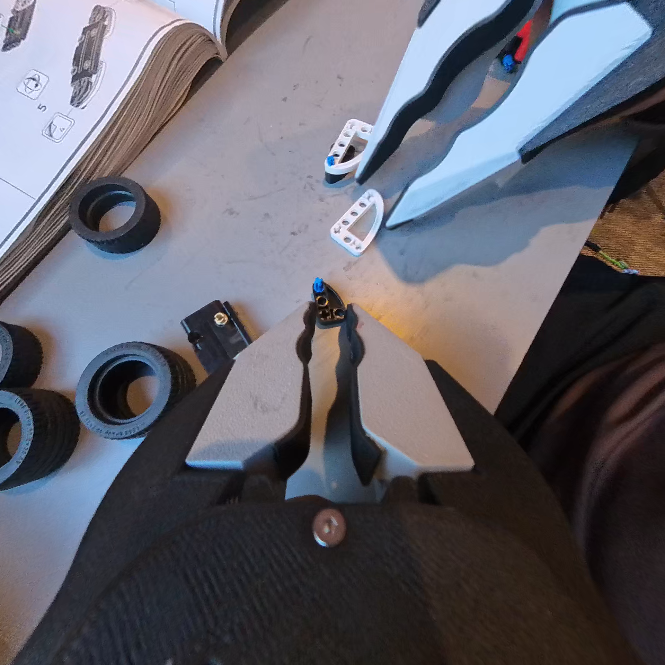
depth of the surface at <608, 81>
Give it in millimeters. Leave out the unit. 92
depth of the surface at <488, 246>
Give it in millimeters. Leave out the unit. 164
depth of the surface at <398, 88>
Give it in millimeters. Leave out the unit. 131
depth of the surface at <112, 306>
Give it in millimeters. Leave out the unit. 155
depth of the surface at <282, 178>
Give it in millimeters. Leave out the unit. 176
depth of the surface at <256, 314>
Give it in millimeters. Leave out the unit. 155
